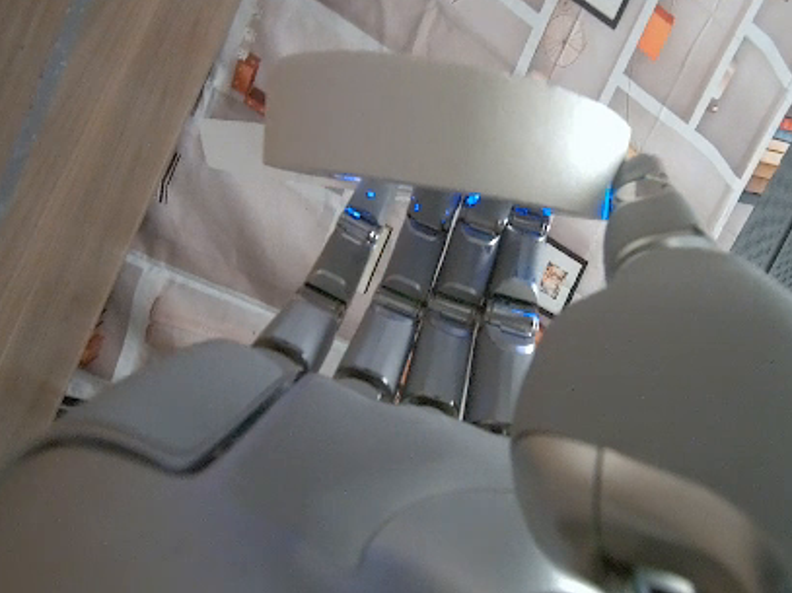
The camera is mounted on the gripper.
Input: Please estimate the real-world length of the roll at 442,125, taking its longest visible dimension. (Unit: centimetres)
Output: My estimate is 8.9 centimetres.
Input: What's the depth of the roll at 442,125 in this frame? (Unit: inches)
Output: The roll at 442,125 sits about 3.6 inches away.
